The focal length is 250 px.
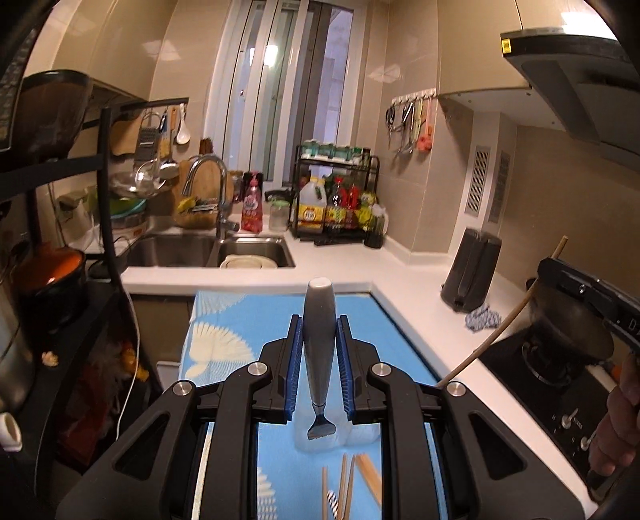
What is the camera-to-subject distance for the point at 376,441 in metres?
0.337

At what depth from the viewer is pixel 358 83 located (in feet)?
3.527

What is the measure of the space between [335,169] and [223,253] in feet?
2.169

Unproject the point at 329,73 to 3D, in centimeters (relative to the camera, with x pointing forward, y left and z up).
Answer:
(105.2, -5.0, 101.5)

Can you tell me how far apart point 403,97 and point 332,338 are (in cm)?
115.6

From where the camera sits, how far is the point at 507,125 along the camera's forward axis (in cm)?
65.7

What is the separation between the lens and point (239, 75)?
0.967m

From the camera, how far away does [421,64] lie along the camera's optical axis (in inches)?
28.76

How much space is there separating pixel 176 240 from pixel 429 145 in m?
1.133

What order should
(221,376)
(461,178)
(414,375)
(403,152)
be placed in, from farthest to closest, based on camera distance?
(403,152), (461,178), (414,375), (221,376)

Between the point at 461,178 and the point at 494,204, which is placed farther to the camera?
the point at 461,178

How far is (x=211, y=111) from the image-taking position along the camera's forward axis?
97.7 cm

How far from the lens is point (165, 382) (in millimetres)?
730

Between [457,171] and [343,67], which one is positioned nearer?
[457,171]

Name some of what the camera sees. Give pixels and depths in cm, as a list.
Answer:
- fork (319,356): 12.1 cm

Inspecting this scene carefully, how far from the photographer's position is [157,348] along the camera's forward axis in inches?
27.07

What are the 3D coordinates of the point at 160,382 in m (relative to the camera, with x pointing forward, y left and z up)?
(0.729, 0.629, -0.476)

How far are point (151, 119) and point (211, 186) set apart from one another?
0.497m
